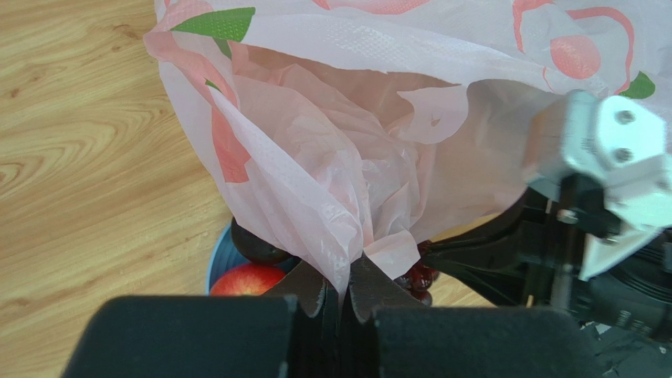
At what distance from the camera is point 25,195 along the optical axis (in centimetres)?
30.9

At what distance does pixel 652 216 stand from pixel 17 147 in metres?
0.452

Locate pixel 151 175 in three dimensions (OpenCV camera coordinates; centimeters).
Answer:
(-18.5, -1.6, 33.1)

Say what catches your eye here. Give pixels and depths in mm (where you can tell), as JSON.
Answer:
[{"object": "blue plate", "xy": [219, 255], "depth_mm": 323}, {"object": "pink plastic bag", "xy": [379, 118]}]

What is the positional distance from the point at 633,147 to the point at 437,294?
294 millimetres

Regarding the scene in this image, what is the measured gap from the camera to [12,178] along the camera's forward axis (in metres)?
0.307

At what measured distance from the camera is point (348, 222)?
108mm

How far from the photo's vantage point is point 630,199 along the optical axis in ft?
0.384

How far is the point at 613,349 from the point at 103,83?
2.150ft

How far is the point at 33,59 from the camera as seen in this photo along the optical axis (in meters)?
0.316

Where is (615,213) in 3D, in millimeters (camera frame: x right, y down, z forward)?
(102, 8, 125)

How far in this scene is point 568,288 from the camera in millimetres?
158

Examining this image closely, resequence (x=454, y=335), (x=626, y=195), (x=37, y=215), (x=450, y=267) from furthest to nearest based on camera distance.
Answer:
(x=37, y=215) → (x=450, y=267) → (x=626, y=195) → (x=454, y=335)

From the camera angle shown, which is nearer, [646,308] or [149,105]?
[646,308]

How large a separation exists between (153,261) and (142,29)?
22.9 centimetres

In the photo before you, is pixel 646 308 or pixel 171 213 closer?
pixel 646 308

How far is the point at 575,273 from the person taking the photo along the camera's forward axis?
15.9cm

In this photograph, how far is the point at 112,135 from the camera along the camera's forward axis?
0.326 m
